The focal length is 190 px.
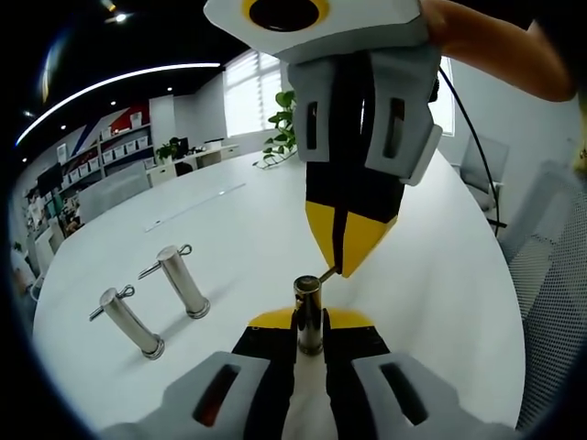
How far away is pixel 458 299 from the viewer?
128 millimetres

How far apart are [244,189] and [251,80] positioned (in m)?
3.557

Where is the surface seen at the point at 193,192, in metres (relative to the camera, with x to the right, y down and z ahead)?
(-0.343, -0.096, 0.510)

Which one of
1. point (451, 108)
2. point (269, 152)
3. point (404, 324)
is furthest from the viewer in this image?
point (451, 108)

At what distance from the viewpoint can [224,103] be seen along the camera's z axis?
333.3 centimetres

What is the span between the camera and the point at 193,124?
13.726 feet

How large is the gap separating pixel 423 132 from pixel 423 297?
0.141 m

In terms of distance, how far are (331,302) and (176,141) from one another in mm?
3808

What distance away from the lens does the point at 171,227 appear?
0.305m

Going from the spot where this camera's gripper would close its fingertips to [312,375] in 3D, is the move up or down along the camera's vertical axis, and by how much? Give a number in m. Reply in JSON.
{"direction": "down", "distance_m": 0.039}

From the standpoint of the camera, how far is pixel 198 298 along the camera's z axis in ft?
0.458

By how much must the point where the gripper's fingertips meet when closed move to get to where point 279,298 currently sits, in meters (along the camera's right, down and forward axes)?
(-0.027, 0.007, 0.045)

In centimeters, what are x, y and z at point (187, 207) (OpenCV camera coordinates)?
(-27.7, -3.8, 39.0)

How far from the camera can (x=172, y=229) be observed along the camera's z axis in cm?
29.7

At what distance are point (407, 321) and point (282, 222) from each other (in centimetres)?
21.6

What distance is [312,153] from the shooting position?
100 mm

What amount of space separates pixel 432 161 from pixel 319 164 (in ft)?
2.854

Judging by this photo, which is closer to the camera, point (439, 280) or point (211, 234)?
point (439, 280)

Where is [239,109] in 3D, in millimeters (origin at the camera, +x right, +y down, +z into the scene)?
(-1319, -2265, 3199)

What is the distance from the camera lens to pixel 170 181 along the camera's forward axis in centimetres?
77.5

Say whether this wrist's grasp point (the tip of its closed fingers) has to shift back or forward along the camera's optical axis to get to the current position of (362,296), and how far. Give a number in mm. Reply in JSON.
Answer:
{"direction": "forward", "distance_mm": 39}

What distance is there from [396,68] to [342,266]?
4.32 inches

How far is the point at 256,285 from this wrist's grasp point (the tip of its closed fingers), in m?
0.079

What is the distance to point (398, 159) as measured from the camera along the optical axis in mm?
72

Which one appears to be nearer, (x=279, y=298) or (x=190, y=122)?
(x=279, y=298)

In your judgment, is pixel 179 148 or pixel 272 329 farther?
pixel 179 148

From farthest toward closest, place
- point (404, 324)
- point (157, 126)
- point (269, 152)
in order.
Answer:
point (157, 126) → point (269, 152) → point (404, 324)
